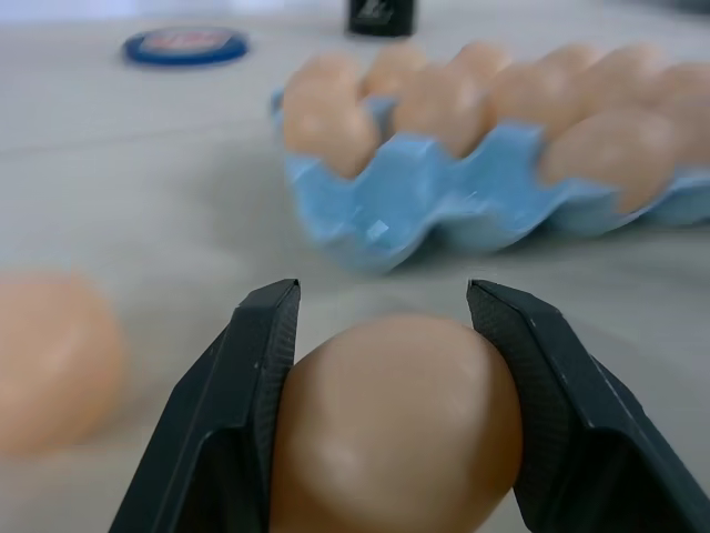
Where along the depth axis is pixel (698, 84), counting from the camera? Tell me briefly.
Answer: Pixel (698, 84) sits 0.195 metres from the camera.
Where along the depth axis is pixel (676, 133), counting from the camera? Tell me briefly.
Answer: Pixel (676, 133) sits 0.180 metres from the camera.
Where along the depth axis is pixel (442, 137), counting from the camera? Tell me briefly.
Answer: Pixel (442, 137) sits 0.190 metres from the camera.
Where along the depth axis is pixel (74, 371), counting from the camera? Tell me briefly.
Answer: Pixel (74, 371) sits 0.098 metres from the camera.
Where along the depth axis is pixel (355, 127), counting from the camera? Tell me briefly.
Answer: Pixel (355, 127) sits 0.182 metres from the camera.
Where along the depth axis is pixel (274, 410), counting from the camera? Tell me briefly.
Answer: Pixel (274, 410) sits 0.072 metres from the camera.
